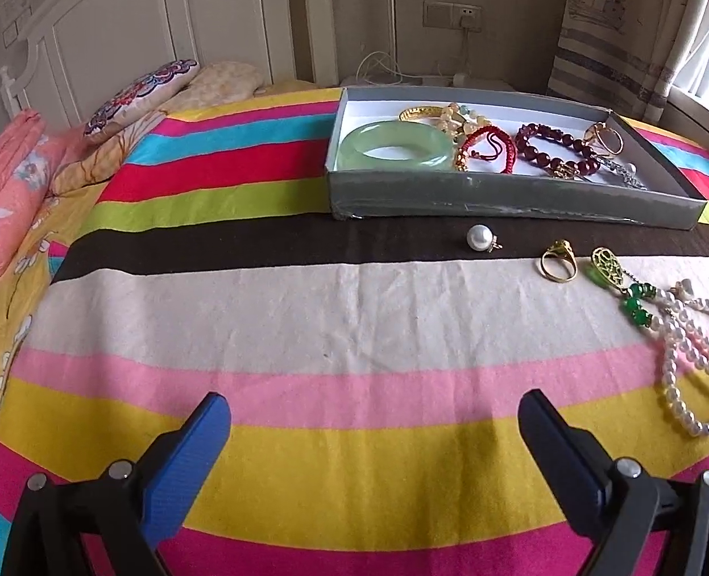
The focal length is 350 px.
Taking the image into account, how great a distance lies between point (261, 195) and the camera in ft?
0.745

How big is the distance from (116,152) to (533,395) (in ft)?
3.000

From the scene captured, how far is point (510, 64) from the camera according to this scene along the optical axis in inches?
33.22

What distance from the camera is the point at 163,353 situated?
0.483 ft

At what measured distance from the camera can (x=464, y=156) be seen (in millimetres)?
232

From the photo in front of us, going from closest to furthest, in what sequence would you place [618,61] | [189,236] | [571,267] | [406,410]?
1. [406,410]
2. [571,267]
3. [189,236]
4. [618,61]

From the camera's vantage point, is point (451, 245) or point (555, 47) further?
point (555, 47)

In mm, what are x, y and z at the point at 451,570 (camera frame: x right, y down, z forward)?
(30, 91, 82)

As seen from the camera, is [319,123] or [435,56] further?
[435,56]

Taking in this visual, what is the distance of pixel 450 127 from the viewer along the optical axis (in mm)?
257

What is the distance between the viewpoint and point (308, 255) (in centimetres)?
18.3

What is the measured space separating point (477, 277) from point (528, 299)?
2.7 centimetres

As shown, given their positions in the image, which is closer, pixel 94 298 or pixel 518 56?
pixel 94 298

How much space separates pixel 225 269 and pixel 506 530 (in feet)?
0.582

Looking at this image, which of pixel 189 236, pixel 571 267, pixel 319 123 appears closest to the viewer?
pixel 571 267

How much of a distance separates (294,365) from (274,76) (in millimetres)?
1053

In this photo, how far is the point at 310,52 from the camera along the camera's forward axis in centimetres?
85.6

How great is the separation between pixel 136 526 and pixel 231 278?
140 mm

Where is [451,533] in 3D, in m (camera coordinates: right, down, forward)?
(0.031, 0.081, 0.091)

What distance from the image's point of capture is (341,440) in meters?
0.118

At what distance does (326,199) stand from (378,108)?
139 millimetres

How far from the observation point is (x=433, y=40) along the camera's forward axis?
32.53 inches

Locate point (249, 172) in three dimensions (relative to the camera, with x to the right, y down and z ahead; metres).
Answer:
(-0.082, -0.090, 0.252)
